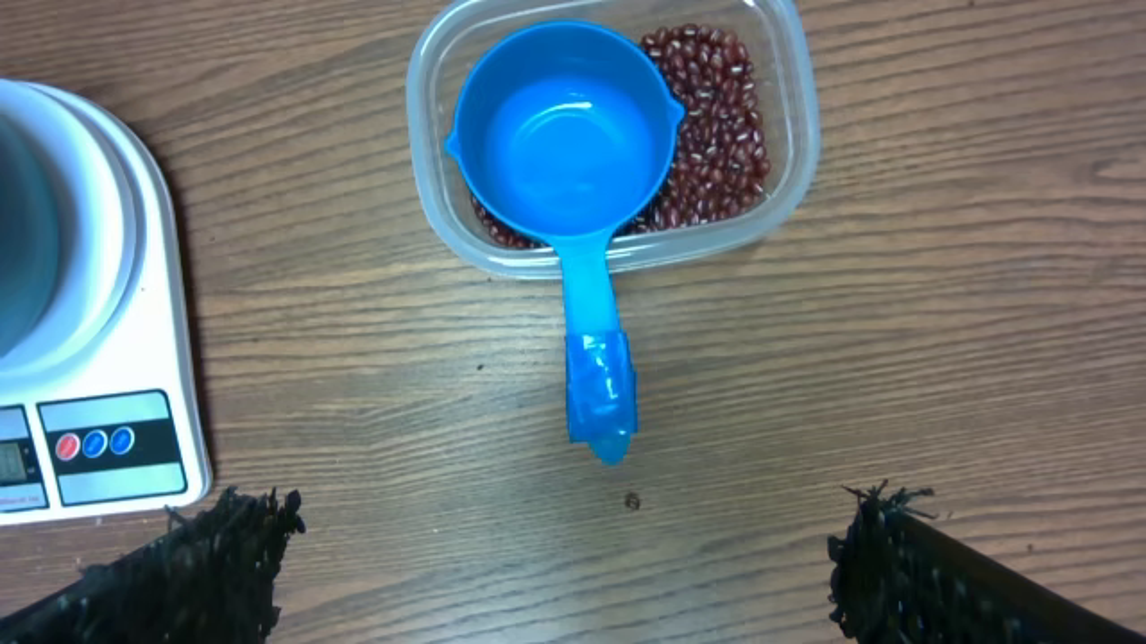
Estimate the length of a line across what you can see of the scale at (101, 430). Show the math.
Real size ≈ 20.3 cm
Edges: (105, 113), (105, 514)
Size in the image = 514 - 113 = 401 px
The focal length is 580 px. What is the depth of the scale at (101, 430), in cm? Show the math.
Distance from the camera = focal length * real size / size in the image = 580 * 20.3 / 401 = 29.4 cm
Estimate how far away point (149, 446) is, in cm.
29.0
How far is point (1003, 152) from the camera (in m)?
0.292
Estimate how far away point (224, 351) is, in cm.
30.7
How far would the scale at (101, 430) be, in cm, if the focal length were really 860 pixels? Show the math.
Distance from the camera = focal length * real size / size in the image = 860 * 20.3 / 401 = 43.5 cm
